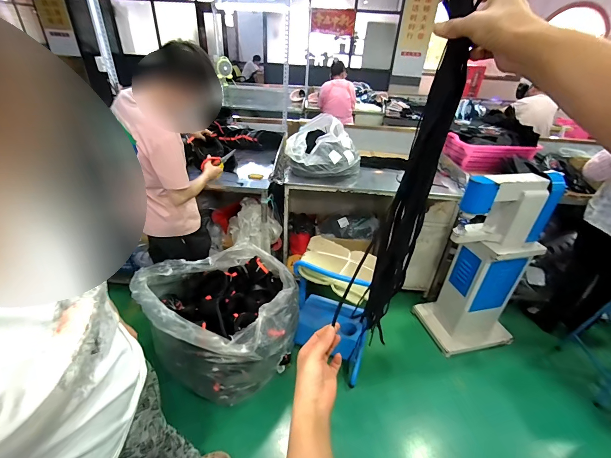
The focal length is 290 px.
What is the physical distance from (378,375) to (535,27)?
5.203 ft

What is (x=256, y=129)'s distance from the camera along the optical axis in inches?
81.61

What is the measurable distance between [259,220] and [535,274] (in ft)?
6.409

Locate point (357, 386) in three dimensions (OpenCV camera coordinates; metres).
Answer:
(0.258, 0.789, 1.472)

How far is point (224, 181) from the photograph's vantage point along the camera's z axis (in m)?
1.563

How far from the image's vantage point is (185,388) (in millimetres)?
1276

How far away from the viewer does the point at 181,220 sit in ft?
4.229

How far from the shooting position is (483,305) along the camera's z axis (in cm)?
153.9

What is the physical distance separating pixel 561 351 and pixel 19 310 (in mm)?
2270

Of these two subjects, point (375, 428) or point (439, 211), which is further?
point (439, 211)

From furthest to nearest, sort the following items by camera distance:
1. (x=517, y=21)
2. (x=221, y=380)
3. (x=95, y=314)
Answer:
(x=221, y=380) → (x=95, y=314) → (x=517, y=21)

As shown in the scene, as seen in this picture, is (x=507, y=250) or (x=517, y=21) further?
(x=507, y=250)

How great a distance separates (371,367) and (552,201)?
117.9cm

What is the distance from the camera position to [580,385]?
1.532 meters

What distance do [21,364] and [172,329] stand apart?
786 millimetres

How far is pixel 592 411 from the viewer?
1.392 meters

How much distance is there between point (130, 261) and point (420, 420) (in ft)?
6.498

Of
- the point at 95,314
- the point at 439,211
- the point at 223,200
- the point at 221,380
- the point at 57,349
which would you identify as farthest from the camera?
the point at 223,200

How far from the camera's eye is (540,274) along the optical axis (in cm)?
204.8

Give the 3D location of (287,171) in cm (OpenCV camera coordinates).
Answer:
(-10.5, -33.9, 174.0)

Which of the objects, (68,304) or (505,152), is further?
(505,152)

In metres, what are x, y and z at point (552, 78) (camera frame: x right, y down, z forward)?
(0.231, -0.142, 0.276)

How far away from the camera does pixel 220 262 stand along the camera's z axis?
142.6 centimetres
